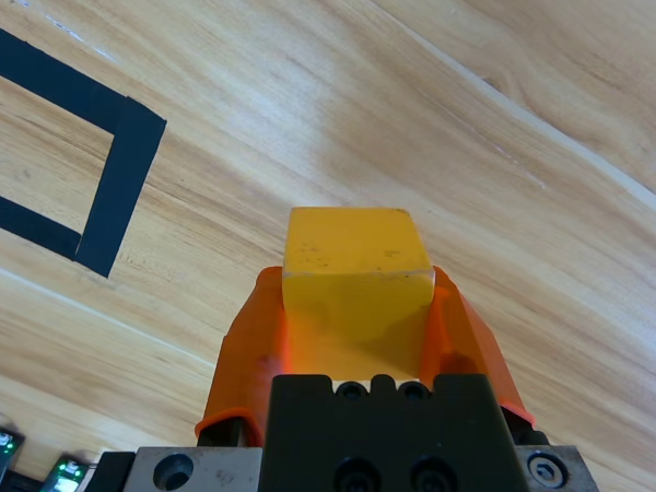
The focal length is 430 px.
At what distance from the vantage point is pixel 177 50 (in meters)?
0.18

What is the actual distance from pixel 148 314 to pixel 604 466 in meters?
0.33

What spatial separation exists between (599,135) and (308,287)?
158 millimetres

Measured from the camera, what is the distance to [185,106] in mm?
196

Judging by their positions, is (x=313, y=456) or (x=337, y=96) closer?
(x=313, y=456)

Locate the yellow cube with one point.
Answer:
(356, 260)

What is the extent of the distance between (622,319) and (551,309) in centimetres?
4.1

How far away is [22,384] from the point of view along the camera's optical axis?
292mm

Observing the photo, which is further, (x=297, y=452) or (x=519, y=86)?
(x=519, y=86)

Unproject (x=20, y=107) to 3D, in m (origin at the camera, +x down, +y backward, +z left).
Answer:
(-0.064, -0.201, 0.143)

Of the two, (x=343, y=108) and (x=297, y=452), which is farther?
(x=343, y=108)

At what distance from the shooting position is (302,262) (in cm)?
11.7

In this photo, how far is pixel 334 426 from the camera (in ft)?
0.23

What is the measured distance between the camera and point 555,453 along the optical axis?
0.08 meters

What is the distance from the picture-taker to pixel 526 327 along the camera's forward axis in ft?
0.79

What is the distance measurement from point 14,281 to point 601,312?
336 millimetres

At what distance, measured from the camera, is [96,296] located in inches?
9.89

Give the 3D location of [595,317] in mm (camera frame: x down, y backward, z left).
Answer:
(40, -235, -150)

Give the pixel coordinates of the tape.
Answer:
[121, 183]
